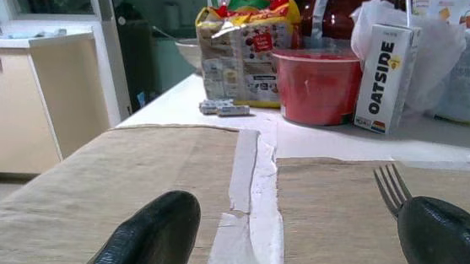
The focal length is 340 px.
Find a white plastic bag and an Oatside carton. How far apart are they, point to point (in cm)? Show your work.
White plastic bag: pixel (441, 46), depth: about 38.6 cm
Oatside carton: pixel (391, 59), depth: about 37.1 cm
Offset in the image plane: about 6.7 cm
Depth offset = 38.6 - 37.1 = 1.5 cm
Total distance = sqrt(offset in the image plane^2 + depth offset^2) = sqrt(6.7^2 + 1.5^2) = 6.9 cm
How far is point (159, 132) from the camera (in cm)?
40.9
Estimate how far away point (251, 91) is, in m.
0.51
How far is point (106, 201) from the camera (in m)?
0.26
